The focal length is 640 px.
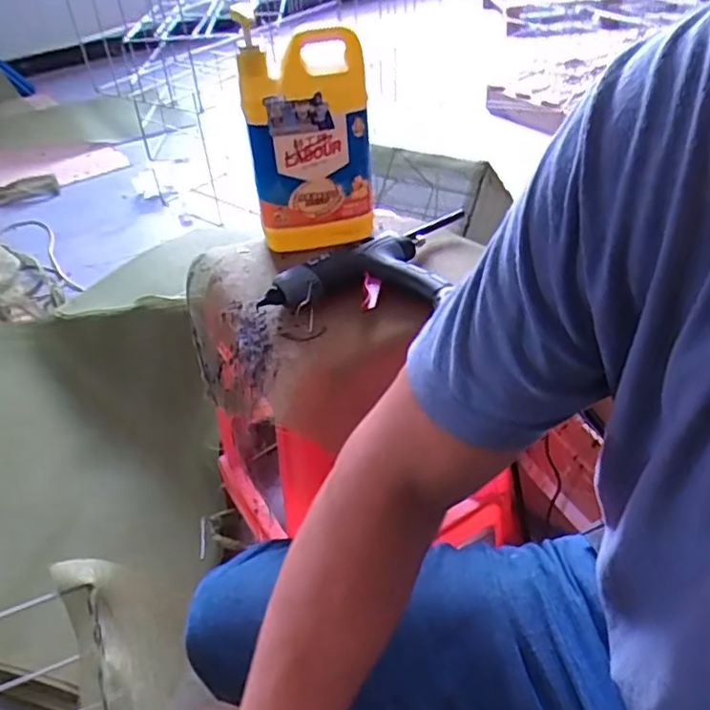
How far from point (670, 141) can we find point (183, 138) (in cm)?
236.9

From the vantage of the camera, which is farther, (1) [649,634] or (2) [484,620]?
(2) [484,620]

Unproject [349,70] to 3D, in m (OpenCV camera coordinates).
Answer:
(-0.006, -0.320, 0.720)

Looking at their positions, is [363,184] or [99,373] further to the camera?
[99,373]

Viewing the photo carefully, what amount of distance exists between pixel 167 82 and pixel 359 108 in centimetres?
133.0

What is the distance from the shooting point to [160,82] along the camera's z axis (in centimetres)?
180.4

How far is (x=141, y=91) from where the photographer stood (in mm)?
1812

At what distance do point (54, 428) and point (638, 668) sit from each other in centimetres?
107.1

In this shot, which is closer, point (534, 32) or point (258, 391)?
point (258, 391)

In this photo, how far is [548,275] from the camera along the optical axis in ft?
1.019

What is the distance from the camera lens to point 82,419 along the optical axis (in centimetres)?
118.6

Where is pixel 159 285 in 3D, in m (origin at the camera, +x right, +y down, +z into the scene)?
(-0.479, -0.170, 1.573)

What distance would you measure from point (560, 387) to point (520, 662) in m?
0.256

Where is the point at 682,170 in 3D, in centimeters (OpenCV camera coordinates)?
(12.6, -7.1, 24.6)

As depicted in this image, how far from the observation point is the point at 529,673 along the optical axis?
0.471m

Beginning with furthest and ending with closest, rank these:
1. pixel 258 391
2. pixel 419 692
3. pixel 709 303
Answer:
pixel 258 391, pixel 419 692, pixel 709 303

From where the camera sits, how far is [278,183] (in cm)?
75.9

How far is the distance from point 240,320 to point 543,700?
1.549 ft

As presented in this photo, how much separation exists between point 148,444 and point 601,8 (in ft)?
7.441

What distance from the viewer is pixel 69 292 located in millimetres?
1706

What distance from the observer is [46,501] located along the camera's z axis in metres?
1.082

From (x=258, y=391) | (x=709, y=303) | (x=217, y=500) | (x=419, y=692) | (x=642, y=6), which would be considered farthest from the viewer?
(x=642, y=6)

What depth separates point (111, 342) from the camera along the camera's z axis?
1216 mm
